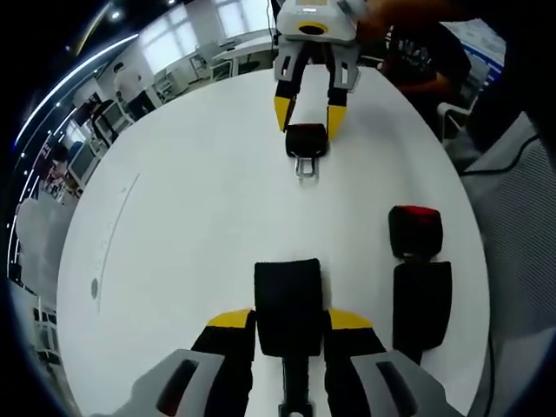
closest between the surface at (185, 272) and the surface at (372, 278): the surface at (372, 278)
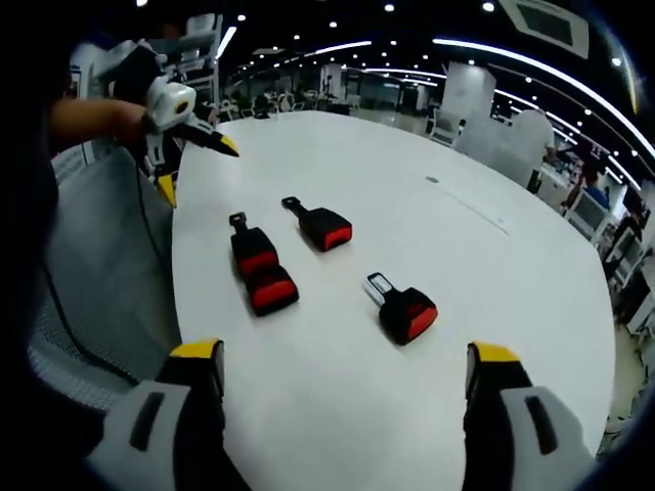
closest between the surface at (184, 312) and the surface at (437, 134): the surface at (184, 312)
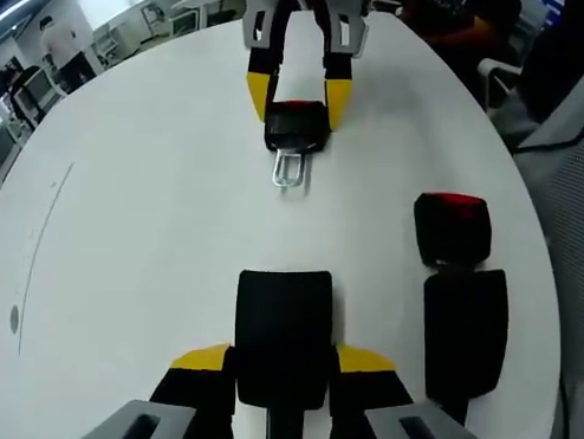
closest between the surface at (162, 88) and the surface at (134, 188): the surface at (134, 188)
